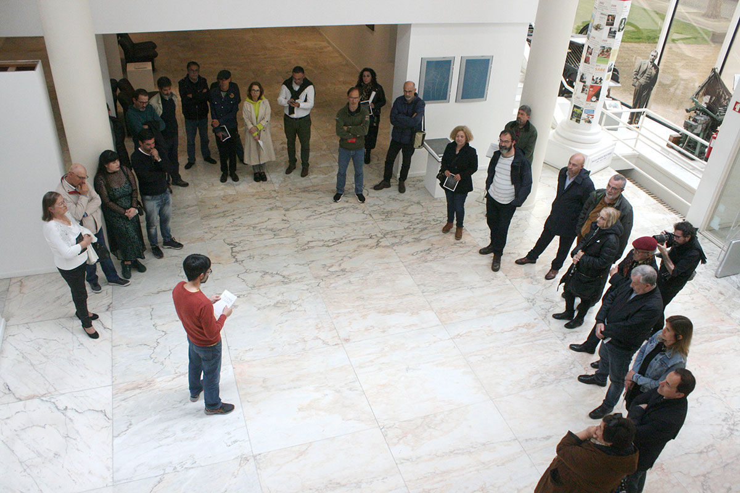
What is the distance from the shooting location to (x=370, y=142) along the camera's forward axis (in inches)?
371

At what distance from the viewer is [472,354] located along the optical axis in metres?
5.84

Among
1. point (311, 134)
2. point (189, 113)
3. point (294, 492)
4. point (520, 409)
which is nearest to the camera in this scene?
point (294, 492)

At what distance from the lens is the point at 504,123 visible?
9.36m

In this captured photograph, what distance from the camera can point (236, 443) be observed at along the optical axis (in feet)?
15.7

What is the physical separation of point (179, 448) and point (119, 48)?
9932 millimetres

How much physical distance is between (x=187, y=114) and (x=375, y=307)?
4.32 metres

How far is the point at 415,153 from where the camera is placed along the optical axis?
910 cm

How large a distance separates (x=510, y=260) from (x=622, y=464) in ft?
13.6

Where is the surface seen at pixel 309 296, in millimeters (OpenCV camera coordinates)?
(-665, 549, 6488)

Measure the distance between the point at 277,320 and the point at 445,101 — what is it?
177 inches

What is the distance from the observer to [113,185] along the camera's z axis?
20.0ft

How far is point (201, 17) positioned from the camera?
7.08 metres

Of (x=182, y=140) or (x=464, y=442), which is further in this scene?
(x=182, y=140)

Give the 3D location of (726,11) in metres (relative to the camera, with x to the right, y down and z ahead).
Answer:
(7.22, -4.76, 11.88)

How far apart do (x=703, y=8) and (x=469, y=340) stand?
1044 cm

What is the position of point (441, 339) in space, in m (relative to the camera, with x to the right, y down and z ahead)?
(0.73, 0.95, 5.99)

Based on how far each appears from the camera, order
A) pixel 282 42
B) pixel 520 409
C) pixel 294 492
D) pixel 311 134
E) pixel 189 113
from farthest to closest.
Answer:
pixel 282 42 > pixel 311 134 > pixel 189 113 > pixel 520 409 > pixel 294 492

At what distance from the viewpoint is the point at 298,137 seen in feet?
30.8

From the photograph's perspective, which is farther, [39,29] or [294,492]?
[39,29]

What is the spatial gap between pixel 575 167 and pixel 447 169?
1589 millimetres

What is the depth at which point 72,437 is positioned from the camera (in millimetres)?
4750

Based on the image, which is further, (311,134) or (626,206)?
(311,134)
